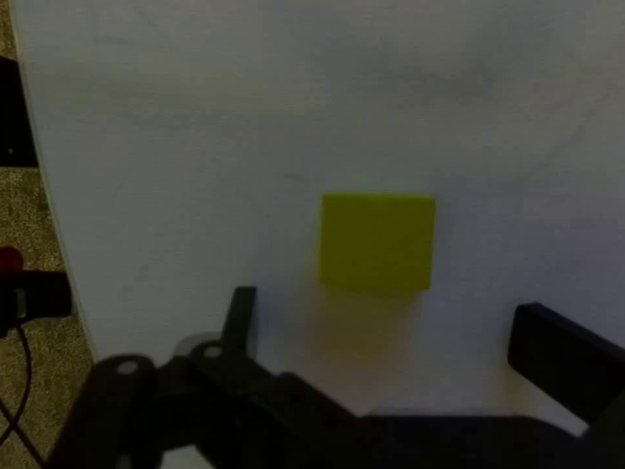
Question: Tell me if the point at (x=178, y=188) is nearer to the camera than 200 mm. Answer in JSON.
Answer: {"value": true}

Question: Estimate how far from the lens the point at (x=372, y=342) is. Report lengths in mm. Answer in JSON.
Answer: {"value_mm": 159}

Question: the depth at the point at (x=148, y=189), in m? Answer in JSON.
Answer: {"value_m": 0.160}

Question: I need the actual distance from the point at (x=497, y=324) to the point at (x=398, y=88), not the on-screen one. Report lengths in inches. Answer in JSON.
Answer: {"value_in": 3.2}

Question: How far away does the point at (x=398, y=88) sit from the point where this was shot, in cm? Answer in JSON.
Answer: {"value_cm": 14.7}

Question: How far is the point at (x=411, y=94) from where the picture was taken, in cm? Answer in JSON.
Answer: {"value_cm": 14.7}

